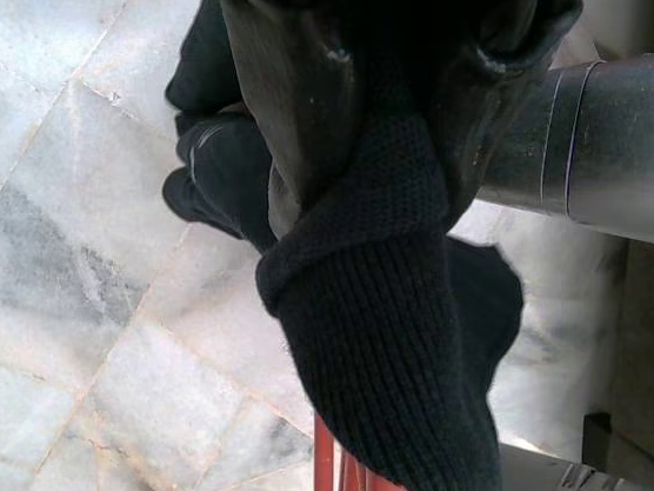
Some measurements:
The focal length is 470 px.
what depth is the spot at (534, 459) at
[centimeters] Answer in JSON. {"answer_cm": 33}
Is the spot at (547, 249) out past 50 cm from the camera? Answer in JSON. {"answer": true}
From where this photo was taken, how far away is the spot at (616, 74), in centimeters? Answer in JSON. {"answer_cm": 22}
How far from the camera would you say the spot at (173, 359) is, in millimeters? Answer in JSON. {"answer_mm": 743}
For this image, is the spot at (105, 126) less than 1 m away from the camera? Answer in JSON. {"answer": true}
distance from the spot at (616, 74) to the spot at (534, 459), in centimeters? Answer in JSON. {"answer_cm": 26}
